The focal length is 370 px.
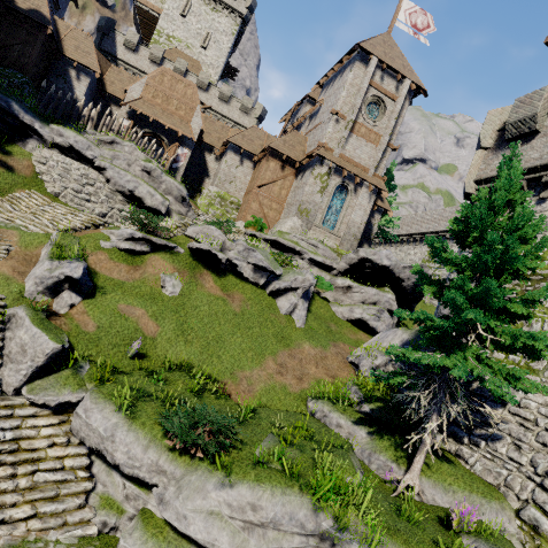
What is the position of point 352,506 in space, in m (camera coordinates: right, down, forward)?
(1.70, 5.15, 8.03)

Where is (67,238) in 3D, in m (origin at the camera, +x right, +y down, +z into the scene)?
(-8.75, -1.48, 14.92)

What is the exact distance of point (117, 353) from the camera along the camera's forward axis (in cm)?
1263

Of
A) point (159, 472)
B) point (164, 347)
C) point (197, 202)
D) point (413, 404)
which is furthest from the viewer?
point (197, 202)

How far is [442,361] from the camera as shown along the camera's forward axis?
33.3 ft

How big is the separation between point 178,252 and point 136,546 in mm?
12711

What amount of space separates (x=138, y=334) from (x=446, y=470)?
448 inches

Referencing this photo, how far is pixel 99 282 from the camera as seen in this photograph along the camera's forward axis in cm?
1472

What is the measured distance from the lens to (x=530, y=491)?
10.7 meters

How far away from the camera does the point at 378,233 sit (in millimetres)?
38034

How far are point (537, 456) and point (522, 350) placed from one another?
3.09 meters

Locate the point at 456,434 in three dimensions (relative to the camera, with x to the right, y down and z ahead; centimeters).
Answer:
(630, 564, 1309)

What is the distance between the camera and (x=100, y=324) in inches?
513

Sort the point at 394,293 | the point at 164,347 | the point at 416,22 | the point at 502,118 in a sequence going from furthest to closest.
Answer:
the point at 416,22 > the point at 394,293 > the point at 502,118 > the point at 164,347

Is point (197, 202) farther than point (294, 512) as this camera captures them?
Yes

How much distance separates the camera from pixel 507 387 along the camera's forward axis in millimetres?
8935

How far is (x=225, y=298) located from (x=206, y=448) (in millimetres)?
9824

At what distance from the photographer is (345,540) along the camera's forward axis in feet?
24.3

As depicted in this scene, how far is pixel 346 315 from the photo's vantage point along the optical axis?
2451 centimetres

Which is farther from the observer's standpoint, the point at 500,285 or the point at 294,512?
the point at 500,285

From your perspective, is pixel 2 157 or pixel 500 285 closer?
pixel 500 285

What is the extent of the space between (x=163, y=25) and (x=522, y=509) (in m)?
59.6

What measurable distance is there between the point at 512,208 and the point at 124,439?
13.0m
